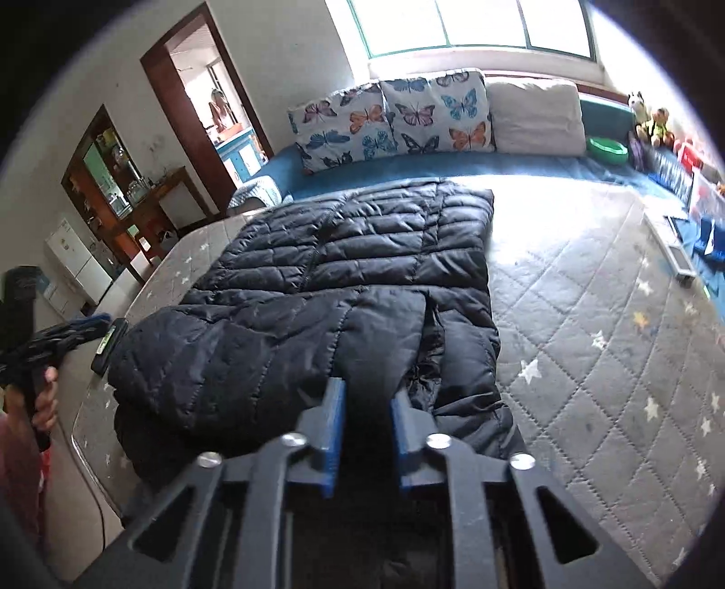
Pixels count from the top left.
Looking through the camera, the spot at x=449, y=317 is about 7.5 in away.
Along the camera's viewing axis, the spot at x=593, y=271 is 9.1 in out.
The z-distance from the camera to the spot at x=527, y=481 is 2.2 in.
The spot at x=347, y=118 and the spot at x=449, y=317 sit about 57.9 in from each other.
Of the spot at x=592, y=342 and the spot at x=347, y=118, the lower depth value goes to the spot at x=592, y=342.
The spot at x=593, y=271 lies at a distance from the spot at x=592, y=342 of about 3.9 in.
